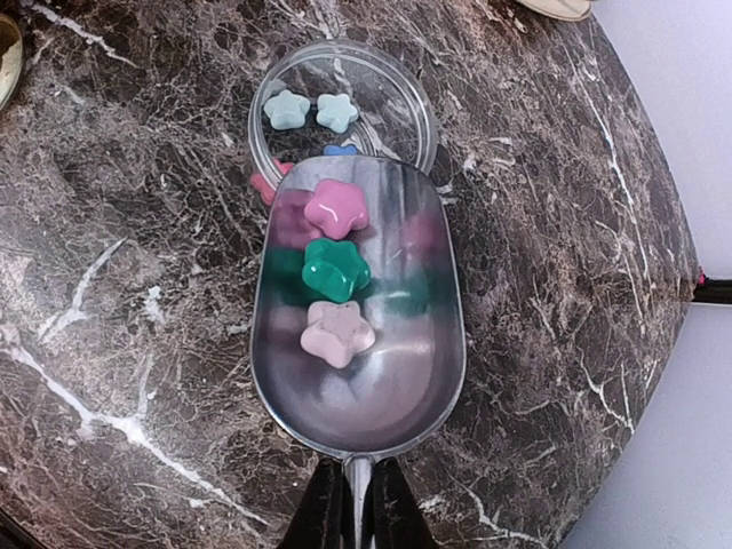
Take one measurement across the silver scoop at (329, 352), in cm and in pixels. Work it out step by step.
Physical size ≈ 5.6 cm
Opposite edges: (251, 352), (464, 352)
Size in pixels = 464 - 251 = 213 px
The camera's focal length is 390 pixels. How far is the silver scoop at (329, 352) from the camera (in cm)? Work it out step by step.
Depth = focal length × physical size / size in pixels = 390 × 5.6 / 213 = 10.3 cm
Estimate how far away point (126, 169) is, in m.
0.17
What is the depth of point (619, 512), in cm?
33.4
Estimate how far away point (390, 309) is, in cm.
11.5
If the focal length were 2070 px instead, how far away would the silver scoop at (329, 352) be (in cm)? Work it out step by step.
Depth = focal length × physical size / size in pixels = 2070 × 5.6 / 213 = 54.4 cm
